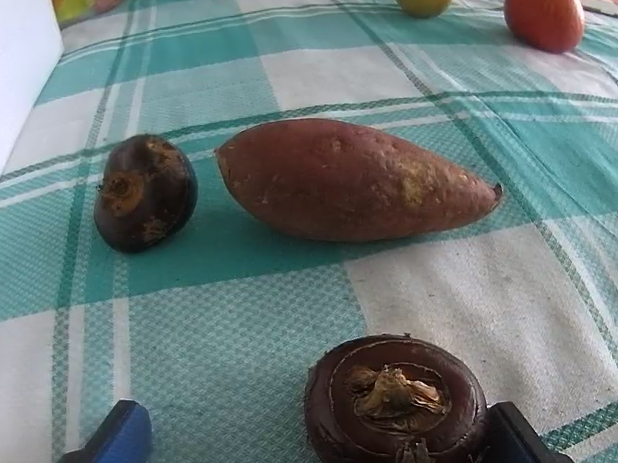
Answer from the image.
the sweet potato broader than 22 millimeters yep
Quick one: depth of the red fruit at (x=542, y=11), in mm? roughly 254 millimeters
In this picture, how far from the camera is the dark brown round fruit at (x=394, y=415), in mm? roughly 95 millimeters
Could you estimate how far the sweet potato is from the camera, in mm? roughly 130 millimeters
